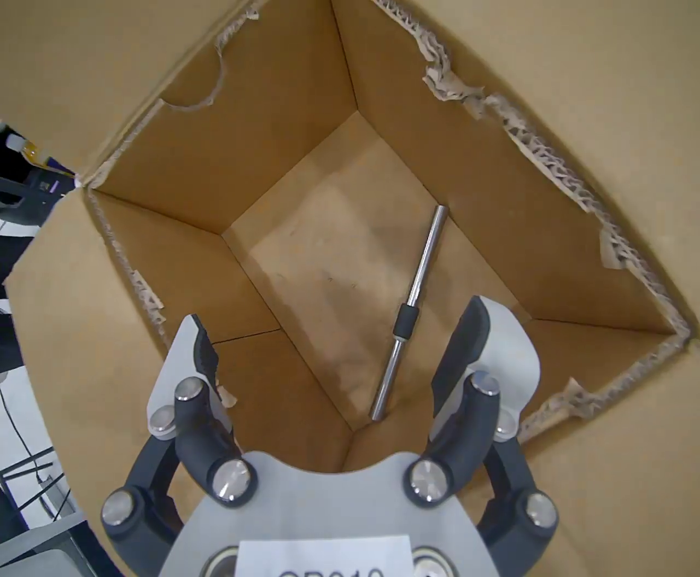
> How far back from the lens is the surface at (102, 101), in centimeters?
about 16.6 centimeters
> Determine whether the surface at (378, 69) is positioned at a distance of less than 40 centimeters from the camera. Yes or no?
yes
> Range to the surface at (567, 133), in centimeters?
about 11.3 centimeters
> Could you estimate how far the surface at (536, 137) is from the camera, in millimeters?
about 120 millimeters
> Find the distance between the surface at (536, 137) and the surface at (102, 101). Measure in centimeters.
about 26.2 centimeters
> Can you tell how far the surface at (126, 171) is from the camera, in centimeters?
about 19.5 centimeters
